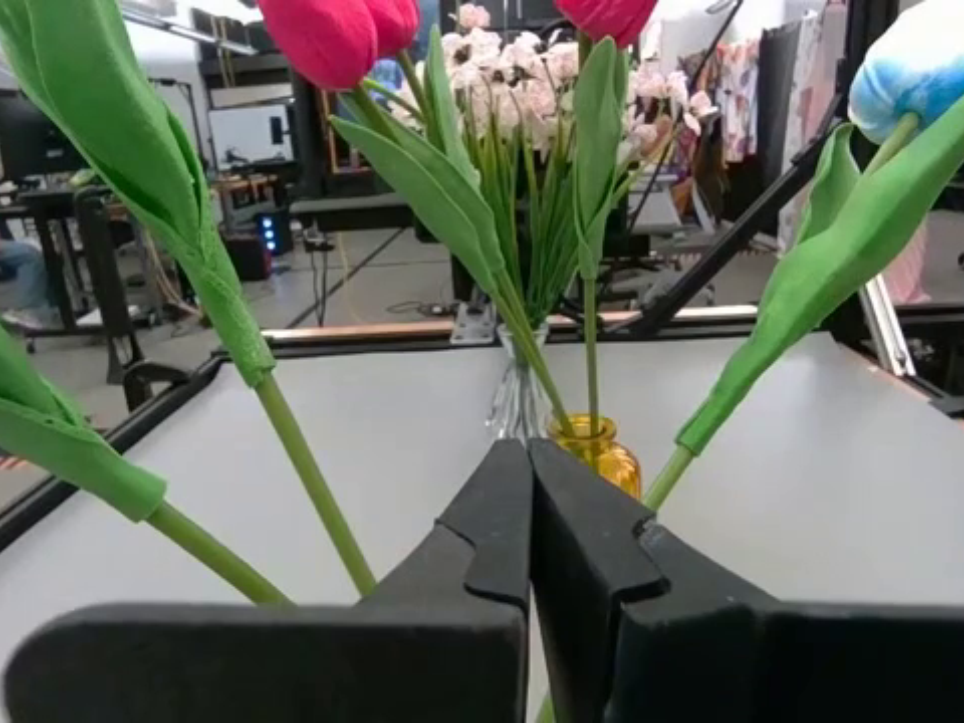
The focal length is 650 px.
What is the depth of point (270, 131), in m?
4.930
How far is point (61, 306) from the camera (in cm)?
412.7
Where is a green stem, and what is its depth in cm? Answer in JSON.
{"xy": [185, 533], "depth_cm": 11.9}
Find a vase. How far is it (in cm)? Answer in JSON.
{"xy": [617, 462], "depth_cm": 34.0}
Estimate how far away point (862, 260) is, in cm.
15.5
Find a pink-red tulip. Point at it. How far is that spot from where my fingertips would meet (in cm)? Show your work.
Where the fingertips would meet: pixel (525, 481), depth ≈ 11.0 cm
Pink-red tulip: pixel (336, 69), depth ≈ 22.7 cm
Ahead = object depth − fingertip depth = 22.7 − 11.0 = 11.7 cm
Right of the fingertips ≈ -5.5 cm
Down from the fingertips ≈ -12.4 cm
Total distance = √(ahead² + right² + down²) = √(11.7² + (-5.5)² + (-12.4)²) = 17.9 cm
